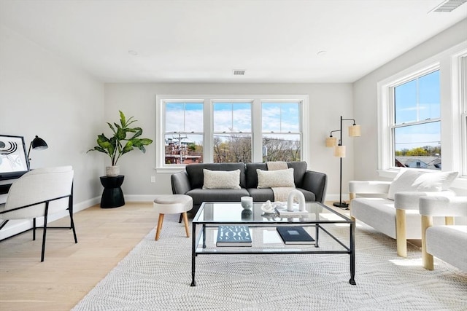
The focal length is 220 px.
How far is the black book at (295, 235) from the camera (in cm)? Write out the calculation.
Opposite edges: (276, 228), (315, 243)
True size: about 34.7 cm
Size in the image = sqrt((315 - 276)^2 + (243 - 228)^2) = 42 px
Distance from the camera = focal length * true size / size in the image = 220 * 34.7 / 42 = 181.8 cm
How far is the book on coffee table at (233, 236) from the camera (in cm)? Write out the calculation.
Opposite edges: (216, 237), (251, 237)
True size: about 29.3 cm
Size in the image = 251 - 216 = 35 px
Distance from the camera = focal length * true size / size in the image = 220 * 29.3 / 35 = 184.2 cm
